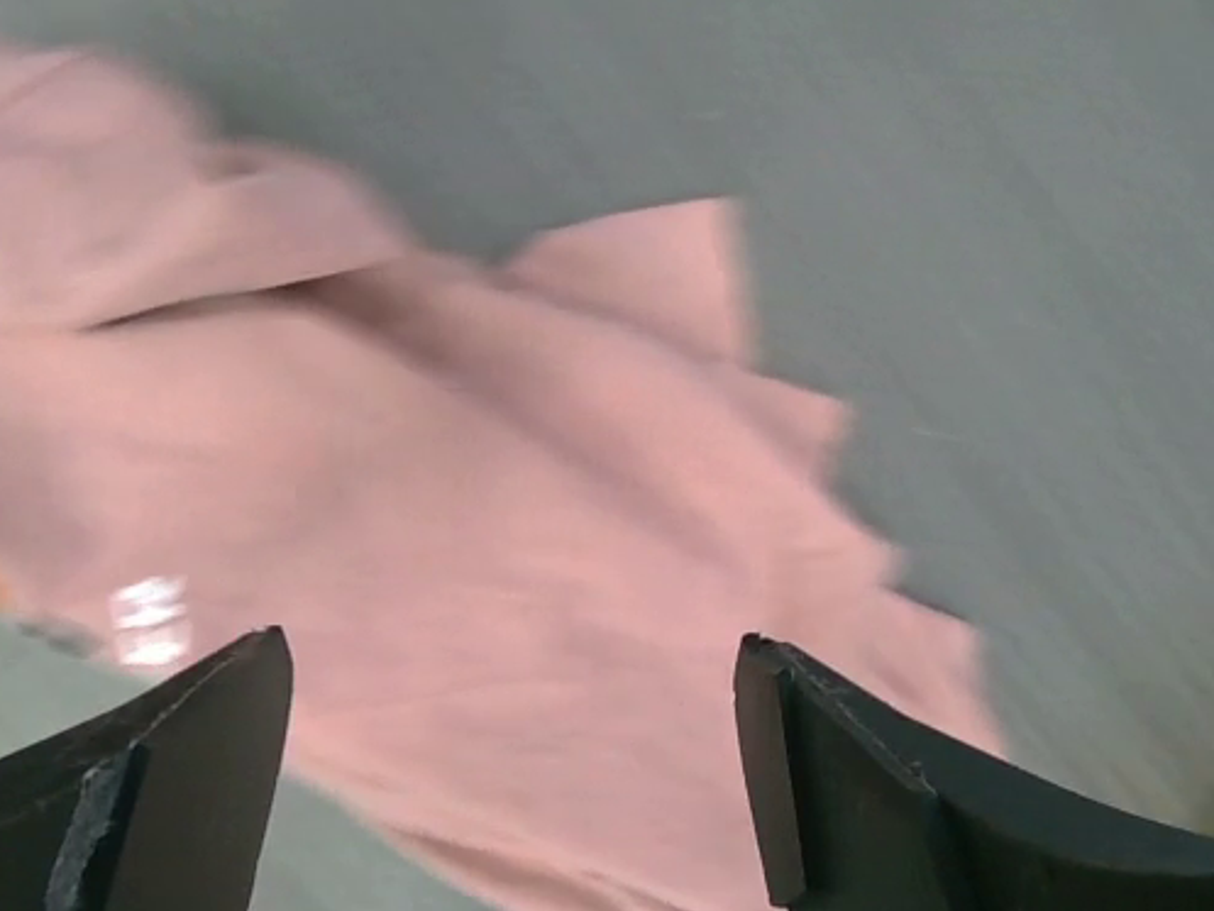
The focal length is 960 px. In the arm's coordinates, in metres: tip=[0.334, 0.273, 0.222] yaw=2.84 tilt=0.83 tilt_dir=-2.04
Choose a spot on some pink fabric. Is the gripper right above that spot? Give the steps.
Pink fabric: at (116, 348)
Going straight down, the gripper lands at: (433, 567)
Error right in the picture ≈ -0.087 m
Error up in the picture ≈ 0.062 m
Picture right, in the arm's axes = (cos(yaw), sin(yaw)) = (cos(2.84), sin(2.84)) = (-0.955, 0.297)
Picture up, in the arm's axes = (-sin(yaw), cos(yaw)) = (-0.297, -0.955)
Move = error right × picture right + error up × picture up = -0.087 × (-0.955, 0.297) + 0.062 × (-0.297, -0.955) = (0.065, -0.085) m
New position = tip + move = (0.334, 0.273) + (0.065, -0.085) = (0.399, 0.188) m
Length of the move = √(0.065² + (-0.085)²) = 0.107 m
Lined up (within 0.02 m)? 0.107 ≥ 0.02, so no
